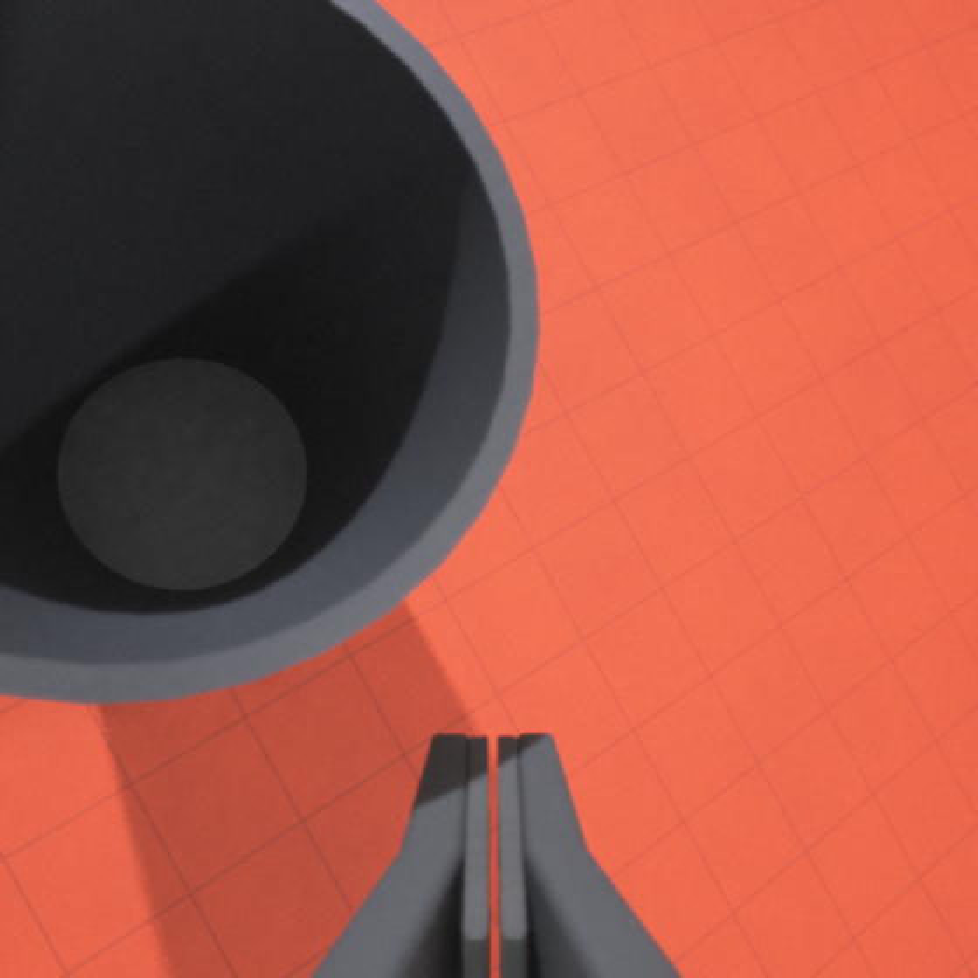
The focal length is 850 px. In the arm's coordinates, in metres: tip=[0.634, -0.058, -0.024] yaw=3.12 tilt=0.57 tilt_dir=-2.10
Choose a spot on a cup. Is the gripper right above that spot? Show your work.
Cup: pixel (240, 336)
Spot straight below the gripper: (384, 735)
Gap right in the picture ≈ -0.031 m
Gap up in the picture ≈ 0.072 m
Picture right, in the arm's axes = (cos(yaw), sin(yaw)) = (cos(3.12), sin(3.12)) = (-1.000, 0.022)
Picture up, in the arm's axes = (-sin(yaw), cos(yaw)) = (-0.022, -1.000)
Move = gap right · picture right + gap up · picture up = -0.031 · (-1.000, 0.022) + 0.072 · (-0.022, -1.000) = (0.029, -0.073) m
New position = tip + move = (0.634, -0.058) + (0.029, -0.073) = (0.663, -0.131) m
Length of the move = √(0.029² + (-0.073)²) = 0.079 m
Lined up (within 0.02 m)? 0.079 ≥ 0.02, so no
